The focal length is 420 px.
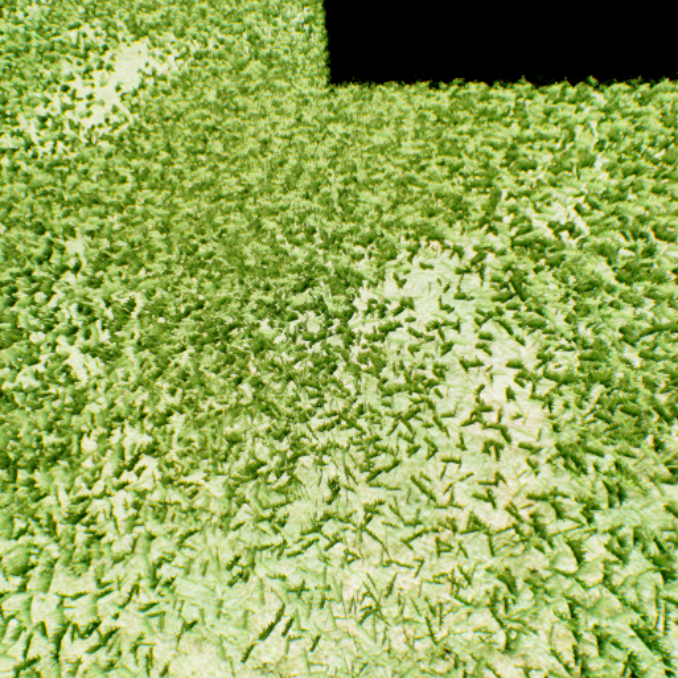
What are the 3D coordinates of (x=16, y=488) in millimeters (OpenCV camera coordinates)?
(-1913, 881, 2446)

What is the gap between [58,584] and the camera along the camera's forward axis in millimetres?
2188

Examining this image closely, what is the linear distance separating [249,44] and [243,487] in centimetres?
538

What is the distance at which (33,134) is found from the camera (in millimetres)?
4659

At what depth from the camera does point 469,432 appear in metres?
2.39

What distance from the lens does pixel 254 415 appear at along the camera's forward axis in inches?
99.5

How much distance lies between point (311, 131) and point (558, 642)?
4.00 meters

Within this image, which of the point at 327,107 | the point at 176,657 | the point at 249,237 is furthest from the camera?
the point at 327,107

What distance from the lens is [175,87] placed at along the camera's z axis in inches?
190

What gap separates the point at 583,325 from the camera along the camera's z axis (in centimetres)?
263

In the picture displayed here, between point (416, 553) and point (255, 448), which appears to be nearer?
point (416, 553)

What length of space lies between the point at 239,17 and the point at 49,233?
4139mm

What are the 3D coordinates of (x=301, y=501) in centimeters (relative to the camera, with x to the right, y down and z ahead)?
(-20, 86, 229)

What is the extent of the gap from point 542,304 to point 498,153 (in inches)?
59.6

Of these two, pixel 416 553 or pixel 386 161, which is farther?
pixel 386 161

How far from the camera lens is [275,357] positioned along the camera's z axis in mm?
2699

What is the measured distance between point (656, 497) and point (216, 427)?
2273mm

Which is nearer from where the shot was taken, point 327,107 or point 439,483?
point 439,483

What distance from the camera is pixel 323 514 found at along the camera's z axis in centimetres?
214

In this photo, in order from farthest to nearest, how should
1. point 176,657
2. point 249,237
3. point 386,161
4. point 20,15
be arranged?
1. point 20,15
2. point 386,161
3. point 249,237
4. point 176,657

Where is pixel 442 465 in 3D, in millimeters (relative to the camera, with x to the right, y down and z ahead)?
(513, 635, 2198)

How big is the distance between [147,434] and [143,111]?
12.7 feet

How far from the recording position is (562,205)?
3165mm
